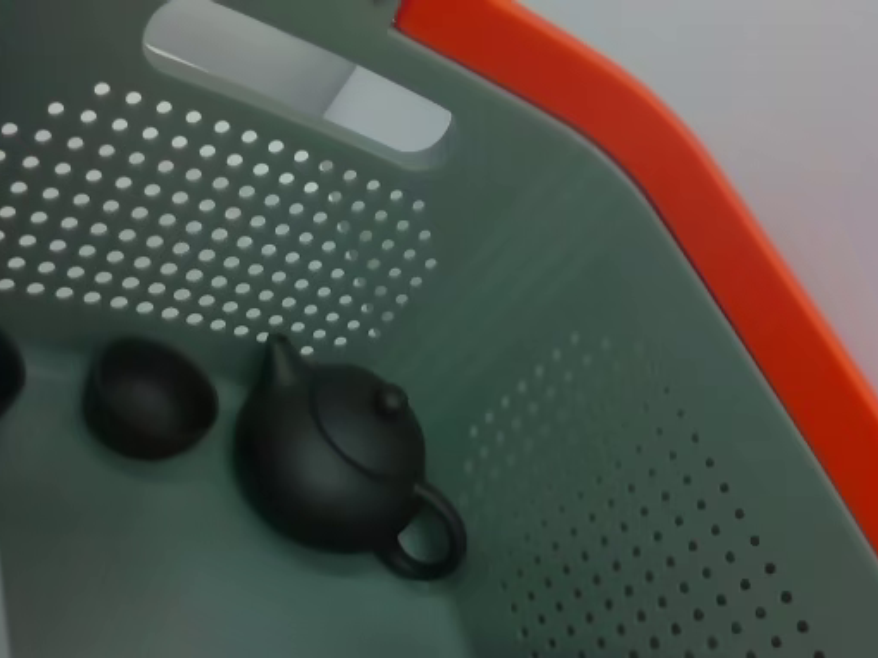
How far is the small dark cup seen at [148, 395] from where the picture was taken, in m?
0.377
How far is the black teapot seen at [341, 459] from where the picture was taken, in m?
0.382
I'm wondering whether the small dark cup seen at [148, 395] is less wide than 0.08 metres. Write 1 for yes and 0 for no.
1
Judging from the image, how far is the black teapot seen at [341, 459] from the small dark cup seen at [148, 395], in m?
0.073
